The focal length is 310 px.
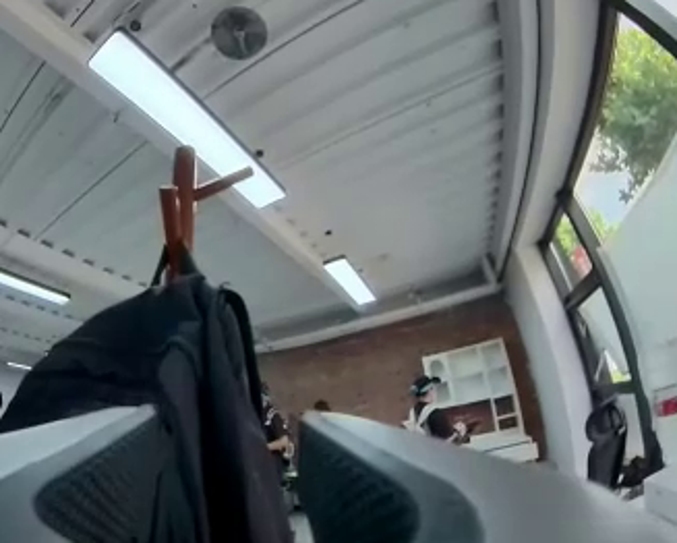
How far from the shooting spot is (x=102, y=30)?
90.7 centimetres

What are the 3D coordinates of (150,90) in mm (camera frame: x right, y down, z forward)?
(-696, -731, 955)

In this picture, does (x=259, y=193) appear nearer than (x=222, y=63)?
No

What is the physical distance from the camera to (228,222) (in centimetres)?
247.0

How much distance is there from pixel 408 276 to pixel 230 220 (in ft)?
8.556

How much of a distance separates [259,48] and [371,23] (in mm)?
723

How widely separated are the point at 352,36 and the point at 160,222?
1971 millimetres

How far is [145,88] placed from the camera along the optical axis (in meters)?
0.940

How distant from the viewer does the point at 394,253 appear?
358.1cm

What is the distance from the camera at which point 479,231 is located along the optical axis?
11.606 ft

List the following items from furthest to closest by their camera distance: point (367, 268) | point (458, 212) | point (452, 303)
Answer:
point (452, 303) > point (367, 268) > point (458, 212)

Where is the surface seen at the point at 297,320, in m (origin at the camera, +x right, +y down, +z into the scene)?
(-0.625, 0.767, 4.885)

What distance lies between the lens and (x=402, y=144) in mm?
2124

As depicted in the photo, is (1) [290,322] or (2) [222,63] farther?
(1) [290,322]

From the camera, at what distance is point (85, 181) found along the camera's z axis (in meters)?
1.655

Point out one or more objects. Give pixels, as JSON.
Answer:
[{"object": "backpack", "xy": [177, 450]}]

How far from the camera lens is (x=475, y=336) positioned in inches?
168.47

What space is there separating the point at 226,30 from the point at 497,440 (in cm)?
448.9
